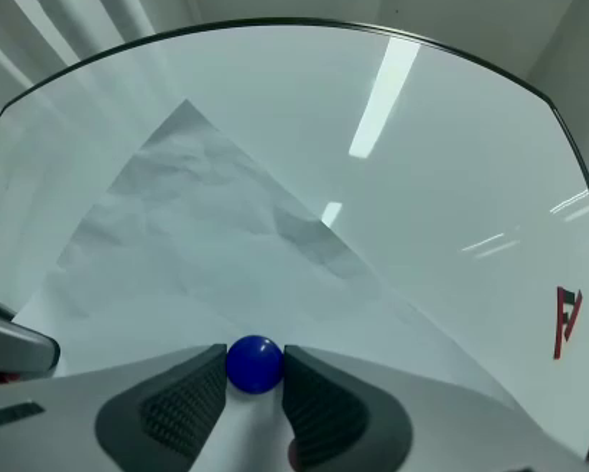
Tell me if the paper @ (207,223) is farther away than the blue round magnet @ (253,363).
yes
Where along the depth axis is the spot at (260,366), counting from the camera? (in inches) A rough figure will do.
Approximately 4 inches.
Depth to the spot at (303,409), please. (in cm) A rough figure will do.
Approximately 8 centimetres.
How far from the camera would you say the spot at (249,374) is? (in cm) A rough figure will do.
I'd say 10 centimetres.
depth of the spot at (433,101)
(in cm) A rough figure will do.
It's 17 centimetres away.
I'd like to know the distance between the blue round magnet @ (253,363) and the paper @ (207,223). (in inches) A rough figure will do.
About 3 inches, straight-line.
